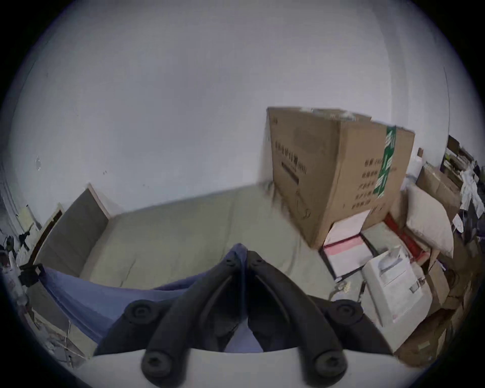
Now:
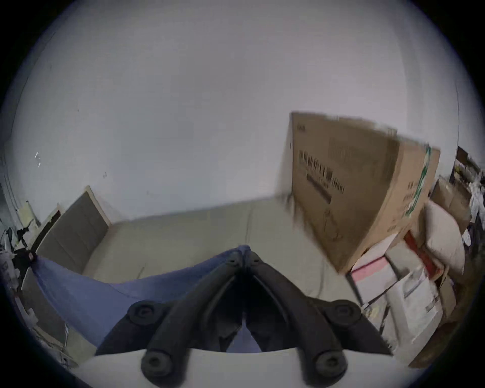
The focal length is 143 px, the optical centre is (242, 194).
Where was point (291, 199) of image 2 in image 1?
[271, 185]
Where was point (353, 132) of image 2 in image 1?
[308, 120]
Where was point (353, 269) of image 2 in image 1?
[325, 244]
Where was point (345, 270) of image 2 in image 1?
[317, 246]
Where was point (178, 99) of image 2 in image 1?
[167, 102]
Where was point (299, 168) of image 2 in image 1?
[276, 157]
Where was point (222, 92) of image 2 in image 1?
[204, 93]
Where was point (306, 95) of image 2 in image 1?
[281, 91]
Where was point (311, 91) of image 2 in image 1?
[286, 87]
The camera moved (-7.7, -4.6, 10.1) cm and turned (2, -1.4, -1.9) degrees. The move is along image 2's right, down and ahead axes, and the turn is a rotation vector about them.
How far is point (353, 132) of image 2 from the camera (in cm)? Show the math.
Same point in image 1: (308, 120)
Lens distortion: too large to triangulate
Depth ≈ 29.5 cm
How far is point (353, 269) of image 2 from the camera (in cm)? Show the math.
Same point in image 1: (325, 244)
Lens distortion: too large to triangulate
Depth ≈ 40.2 cm
